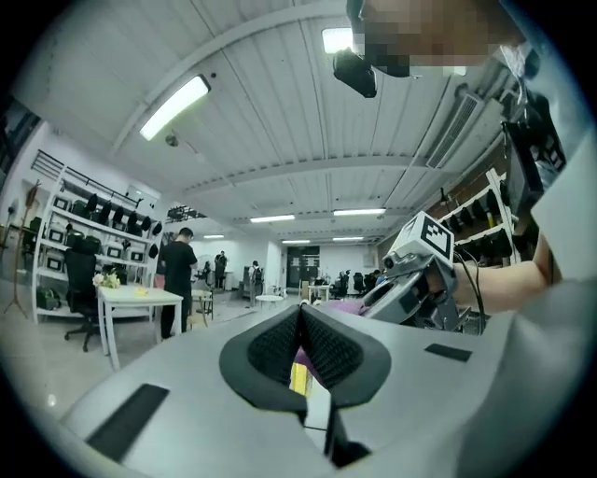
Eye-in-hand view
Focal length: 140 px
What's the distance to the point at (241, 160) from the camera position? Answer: I'd say 2.244 m.
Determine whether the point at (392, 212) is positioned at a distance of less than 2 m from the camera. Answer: No
